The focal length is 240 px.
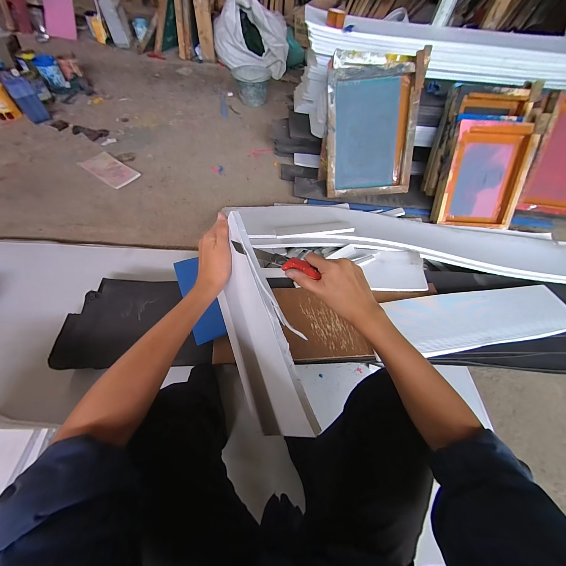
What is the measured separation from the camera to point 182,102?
60.62 inches

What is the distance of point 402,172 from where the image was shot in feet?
3.470

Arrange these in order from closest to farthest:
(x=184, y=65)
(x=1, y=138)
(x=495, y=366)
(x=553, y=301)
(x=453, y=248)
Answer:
(x=495, y=366) < (x=553, y=301) < (x=453, y=248) < (x=1, y=138) < (x=184, y=65)

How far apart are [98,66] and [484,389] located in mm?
2952

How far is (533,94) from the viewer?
947 mm

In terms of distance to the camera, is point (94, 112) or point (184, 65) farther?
point (184, 65)

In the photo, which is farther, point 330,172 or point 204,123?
point 204,123

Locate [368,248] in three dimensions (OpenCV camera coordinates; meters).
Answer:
(0.292, -0.119, 0.828)

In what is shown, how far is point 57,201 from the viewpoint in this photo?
106.0 centimetres

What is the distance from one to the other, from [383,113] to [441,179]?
1.224 feet

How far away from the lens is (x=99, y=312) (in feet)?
2.232

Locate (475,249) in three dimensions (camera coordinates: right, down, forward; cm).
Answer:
(84.0, -14.9, 105.8)

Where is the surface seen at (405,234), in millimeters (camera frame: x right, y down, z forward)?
(526, -210, 1042)

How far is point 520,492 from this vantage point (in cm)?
22.8

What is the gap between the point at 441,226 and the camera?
1055 millimetres

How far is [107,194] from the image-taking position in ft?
3.600

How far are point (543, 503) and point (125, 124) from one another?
1969mm

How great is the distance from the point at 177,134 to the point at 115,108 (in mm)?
483

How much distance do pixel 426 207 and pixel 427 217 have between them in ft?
0.151

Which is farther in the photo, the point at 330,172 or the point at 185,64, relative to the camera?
the point at 185,64

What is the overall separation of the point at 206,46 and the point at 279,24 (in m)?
0.552

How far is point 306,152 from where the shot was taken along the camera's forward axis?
127.6cm

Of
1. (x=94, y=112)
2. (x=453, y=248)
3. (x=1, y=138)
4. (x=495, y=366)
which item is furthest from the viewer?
(x=94, y=112)
